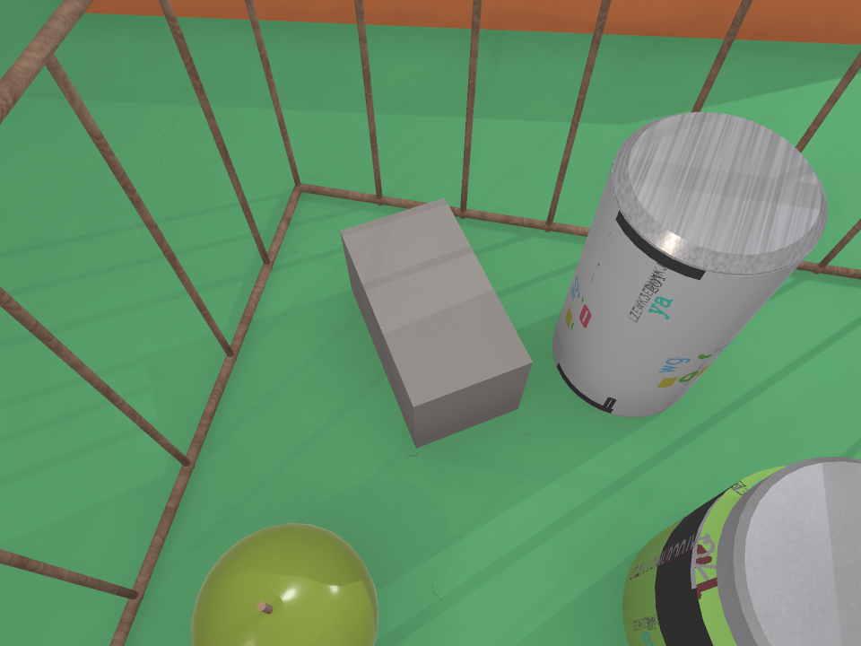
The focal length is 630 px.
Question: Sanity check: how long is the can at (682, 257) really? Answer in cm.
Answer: 12.8 cm

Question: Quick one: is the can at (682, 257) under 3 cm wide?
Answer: no

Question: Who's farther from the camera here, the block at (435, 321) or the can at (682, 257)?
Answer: the block

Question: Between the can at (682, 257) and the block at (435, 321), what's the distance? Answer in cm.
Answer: 10.2 cm

